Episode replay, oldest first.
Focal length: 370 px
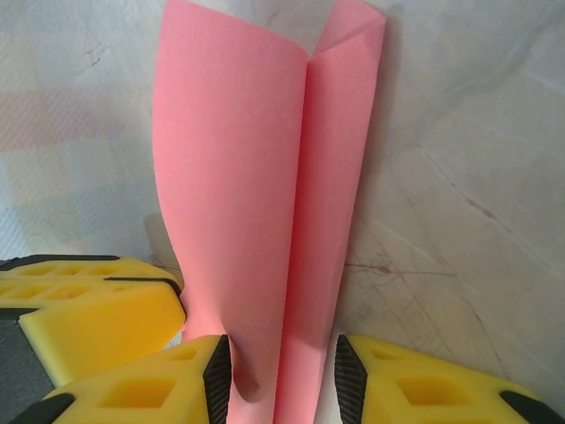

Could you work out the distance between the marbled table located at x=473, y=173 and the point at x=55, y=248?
About 10.3 inches apart.
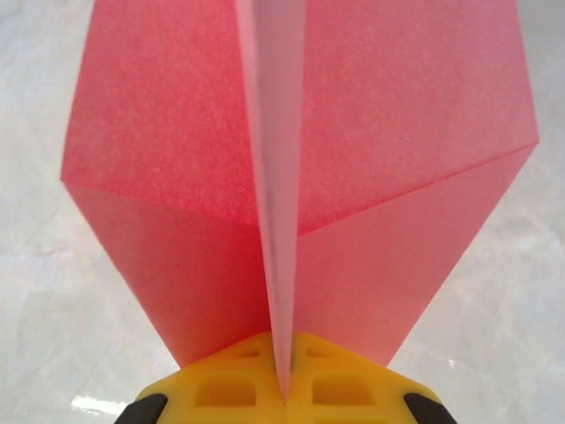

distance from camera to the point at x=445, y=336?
Maybe 5.6 inches.
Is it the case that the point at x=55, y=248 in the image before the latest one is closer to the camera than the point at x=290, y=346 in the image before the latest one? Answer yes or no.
no
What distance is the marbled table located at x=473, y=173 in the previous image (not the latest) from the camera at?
Around 2.4 inches.
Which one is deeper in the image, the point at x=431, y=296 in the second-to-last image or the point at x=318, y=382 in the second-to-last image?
That's the point at x=318, y=382 in the second-to-last image.
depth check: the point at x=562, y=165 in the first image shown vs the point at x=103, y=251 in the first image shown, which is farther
The point at x=103, y=251 in the first image shown is further.
